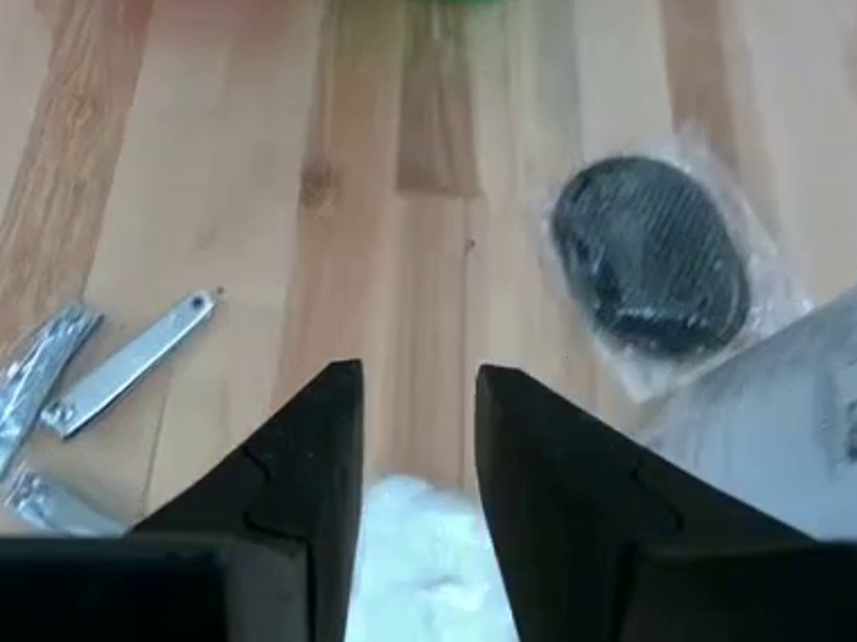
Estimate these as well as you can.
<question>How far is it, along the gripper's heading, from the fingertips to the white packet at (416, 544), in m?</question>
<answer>The white packet at (416, 544) is 0.107 m ahead.</answer>
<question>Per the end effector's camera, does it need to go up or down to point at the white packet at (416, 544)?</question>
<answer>Move down in the image.</answer>
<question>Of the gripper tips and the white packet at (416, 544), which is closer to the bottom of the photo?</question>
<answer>The white packet at (416, 544) is closer to the bottom edge than the gripper tips.</answer>
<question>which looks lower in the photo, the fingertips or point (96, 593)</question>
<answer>Point (96, 593) is lower in the photo.</answer>
